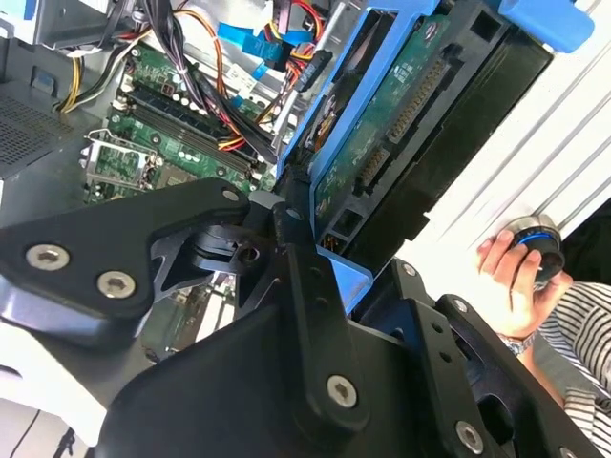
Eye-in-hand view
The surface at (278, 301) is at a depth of 8 centimeters.
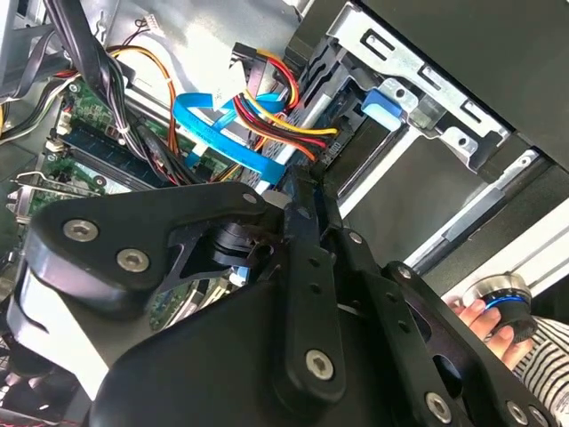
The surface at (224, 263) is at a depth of 11 centimeters.
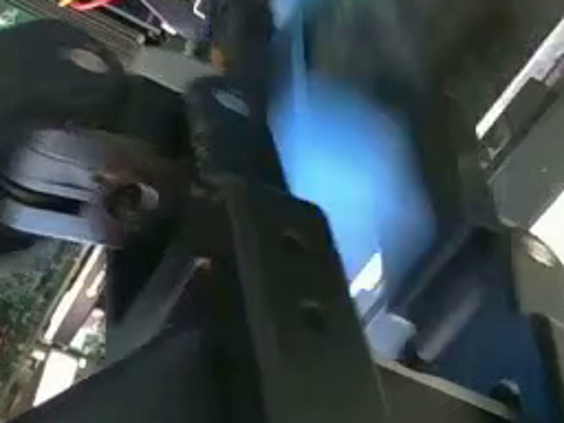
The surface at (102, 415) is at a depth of 7 centimeters.
